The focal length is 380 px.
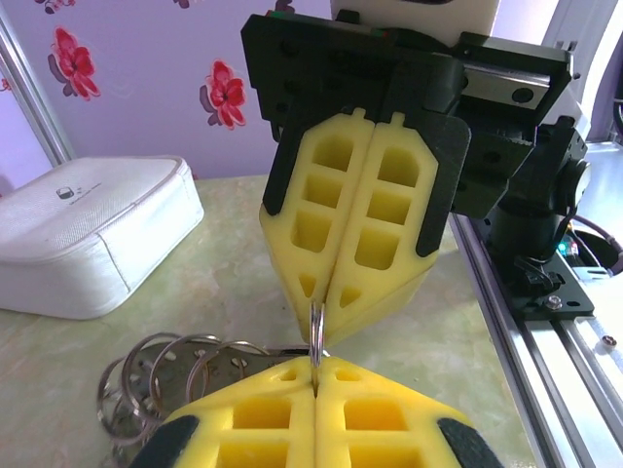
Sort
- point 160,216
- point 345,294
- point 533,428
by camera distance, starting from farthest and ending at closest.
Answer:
1. point 160,216
2. point 533,428
3. point 345,294

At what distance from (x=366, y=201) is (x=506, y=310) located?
1.057 ft

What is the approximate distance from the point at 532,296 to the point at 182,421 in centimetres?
38.2

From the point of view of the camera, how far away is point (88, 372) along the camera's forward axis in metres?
0.365

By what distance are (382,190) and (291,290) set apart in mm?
37

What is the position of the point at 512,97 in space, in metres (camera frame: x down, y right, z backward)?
(-0.044, 0.065, -0.123)

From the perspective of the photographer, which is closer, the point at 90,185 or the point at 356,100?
the point at 356,100

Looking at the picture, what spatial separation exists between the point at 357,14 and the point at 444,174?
6.5cm

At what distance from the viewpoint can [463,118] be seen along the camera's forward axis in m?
0.137

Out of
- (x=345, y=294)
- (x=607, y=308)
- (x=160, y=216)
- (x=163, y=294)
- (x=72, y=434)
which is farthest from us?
(x=160, y=216)

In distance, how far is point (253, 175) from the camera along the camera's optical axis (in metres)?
0.765

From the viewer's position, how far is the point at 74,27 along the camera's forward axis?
0.648m

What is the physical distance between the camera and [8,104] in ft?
2.213

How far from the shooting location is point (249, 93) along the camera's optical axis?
679mm

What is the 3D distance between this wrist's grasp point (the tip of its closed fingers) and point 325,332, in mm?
9

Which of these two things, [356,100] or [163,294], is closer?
[356,100]

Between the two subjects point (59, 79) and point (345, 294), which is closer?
point (345, 294)

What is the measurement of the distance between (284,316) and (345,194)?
0.306m

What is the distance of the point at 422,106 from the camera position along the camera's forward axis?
0.109m

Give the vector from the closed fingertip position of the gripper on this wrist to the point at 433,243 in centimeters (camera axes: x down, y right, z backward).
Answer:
(-2.7, 3.2, -0.8)

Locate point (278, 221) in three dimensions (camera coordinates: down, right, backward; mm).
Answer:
(-3, -9, -110)

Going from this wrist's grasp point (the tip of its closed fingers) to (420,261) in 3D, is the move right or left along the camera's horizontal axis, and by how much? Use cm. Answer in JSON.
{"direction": "right", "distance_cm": 2.8}

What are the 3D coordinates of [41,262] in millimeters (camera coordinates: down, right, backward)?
(29, -271, -380)

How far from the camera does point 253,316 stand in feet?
1.321

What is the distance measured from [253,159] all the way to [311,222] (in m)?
0.659

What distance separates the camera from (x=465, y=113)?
0.137m

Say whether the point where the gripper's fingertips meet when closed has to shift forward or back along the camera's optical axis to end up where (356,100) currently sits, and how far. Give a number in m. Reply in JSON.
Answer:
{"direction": "forward", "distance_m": 0.021}
